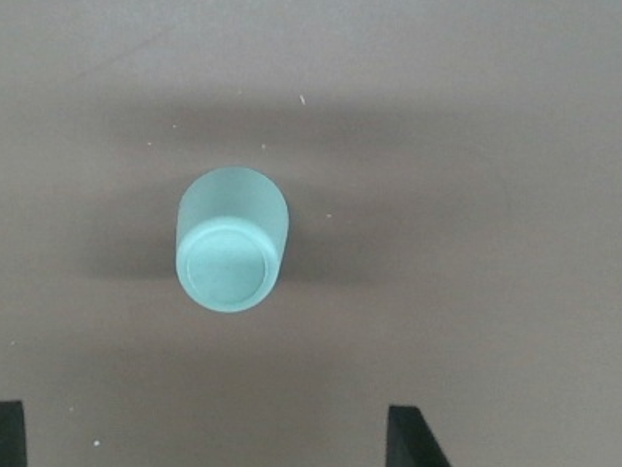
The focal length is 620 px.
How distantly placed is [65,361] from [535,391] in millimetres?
345

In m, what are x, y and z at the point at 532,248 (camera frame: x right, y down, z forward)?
(0.151, 0.010, 0.437)

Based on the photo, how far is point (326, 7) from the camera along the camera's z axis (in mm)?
372

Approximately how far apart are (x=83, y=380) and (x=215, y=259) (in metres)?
0.185

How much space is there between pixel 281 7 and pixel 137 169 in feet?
0.456

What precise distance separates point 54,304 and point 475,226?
0.972 ft

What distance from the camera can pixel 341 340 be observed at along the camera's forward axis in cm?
44.9

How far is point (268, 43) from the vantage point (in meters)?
0.376

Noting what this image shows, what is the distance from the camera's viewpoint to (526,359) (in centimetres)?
46.6

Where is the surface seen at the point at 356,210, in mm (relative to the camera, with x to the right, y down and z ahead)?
(30, -16, 417)

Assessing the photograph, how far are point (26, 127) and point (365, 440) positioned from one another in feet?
1.090

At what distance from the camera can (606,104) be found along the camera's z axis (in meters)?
0.408

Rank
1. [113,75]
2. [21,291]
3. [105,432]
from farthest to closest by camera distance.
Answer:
[105,432]
[21,291]
[113,75]

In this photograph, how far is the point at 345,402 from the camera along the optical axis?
466mm

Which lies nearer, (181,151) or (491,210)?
(181,151)

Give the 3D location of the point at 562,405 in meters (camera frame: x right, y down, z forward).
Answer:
(0.185, 0.127, 0.481)

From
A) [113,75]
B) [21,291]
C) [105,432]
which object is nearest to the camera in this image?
[113,75]

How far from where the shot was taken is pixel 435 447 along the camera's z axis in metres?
0.130

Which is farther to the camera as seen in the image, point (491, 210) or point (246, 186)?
point (491, 210)

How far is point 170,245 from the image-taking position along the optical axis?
0.414 m

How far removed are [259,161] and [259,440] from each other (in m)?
0.215

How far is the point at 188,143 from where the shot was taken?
0.393 metres
